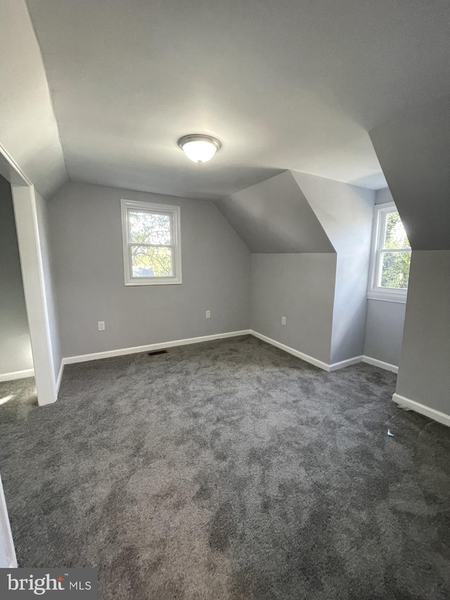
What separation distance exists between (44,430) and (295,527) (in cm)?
196

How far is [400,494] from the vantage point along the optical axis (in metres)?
1.50

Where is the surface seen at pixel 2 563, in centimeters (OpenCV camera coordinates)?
(-84, 100, 96)

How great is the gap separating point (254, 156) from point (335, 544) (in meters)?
2.63

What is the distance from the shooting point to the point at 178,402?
244 cm

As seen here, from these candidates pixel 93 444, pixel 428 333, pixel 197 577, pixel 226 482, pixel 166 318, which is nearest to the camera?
pixel 197 577

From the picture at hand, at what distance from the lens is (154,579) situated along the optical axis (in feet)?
3.58

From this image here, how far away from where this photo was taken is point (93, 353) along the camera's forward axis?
339cm

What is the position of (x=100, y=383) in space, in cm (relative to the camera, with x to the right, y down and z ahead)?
(-136, 92, 276)

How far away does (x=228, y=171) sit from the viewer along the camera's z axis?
2.58 metres

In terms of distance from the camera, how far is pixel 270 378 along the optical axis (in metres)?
2.94

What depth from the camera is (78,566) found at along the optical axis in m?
1.13

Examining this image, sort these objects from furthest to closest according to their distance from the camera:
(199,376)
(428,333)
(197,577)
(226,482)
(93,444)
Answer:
(199,376) > (428,333) > (93,444) > (226,482) > (197,577)

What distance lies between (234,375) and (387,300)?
6.90 feet

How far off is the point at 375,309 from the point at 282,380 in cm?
156

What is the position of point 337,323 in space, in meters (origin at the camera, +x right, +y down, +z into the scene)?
(1.38, 0.29, 3.09)

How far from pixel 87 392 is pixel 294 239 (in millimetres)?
2989

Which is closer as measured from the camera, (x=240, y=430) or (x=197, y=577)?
(x=197, y=577)

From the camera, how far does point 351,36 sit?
982 mm

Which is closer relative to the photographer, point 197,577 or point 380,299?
point 197,577

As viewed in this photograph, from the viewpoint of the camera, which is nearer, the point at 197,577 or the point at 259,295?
the point at 197,577

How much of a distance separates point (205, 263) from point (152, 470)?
2.93 m

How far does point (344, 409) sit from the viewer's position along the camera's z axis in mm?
2354
